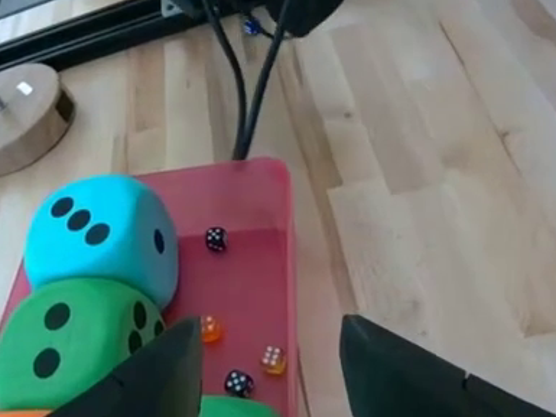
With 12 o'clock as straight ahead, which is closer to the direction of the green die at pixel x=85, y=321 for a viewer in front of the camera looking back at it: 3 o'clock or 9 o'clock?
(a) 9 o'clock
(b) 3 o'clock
(b)
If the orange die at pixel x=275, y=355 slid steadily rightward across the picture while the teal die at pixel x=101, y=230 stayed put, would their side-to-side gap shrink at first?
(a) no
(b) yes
(a)
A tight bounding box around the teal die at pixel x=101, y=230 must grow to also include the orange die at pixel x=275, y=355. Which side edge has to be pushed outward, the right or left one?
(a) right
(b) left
(a)
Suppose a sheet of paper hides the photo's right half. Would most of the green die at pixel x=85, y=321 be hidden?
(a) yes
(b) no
(b)
